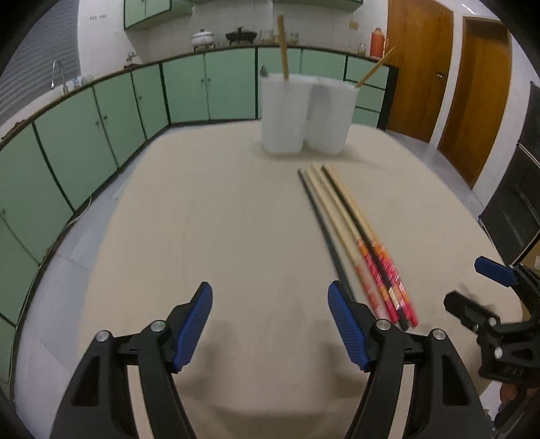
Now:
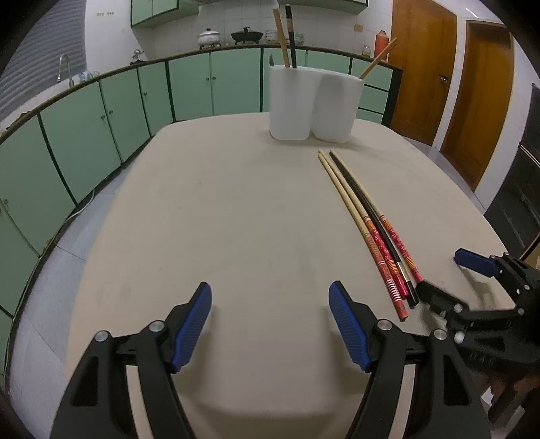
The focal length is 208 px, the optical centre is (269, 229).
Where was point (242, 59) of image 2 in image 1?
[237, 60]
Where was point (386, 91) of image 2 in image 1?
[383, 89]
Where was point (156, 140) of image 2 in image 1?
[151, 152]
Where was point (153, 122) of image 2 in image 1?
[148, 125]
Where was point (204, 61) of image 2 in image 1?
[198, 63]
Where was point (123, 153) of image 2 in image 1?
[119, 158]
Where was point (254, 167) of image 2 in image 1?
[246, 187]
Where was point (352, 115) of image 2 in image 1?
[346, 124]
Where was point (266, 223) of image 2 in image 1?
[257, 251]
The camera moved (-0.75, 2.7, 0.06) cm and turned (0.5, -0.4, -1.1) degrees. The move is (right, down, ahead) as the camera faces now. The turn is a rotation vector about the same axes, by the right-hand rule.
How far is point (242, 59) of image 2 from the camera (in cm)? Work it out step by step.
Same point in image 1: (237, 60)
Lens distortion: too large to triangulate
Estimated depth ~ 128.5 cm
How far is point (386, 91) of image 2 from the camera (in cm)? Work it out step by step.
Same point in image 1: (383, 89)
Lens distortion: too large to triangulate
Estimated depth ~ 124.9 cm
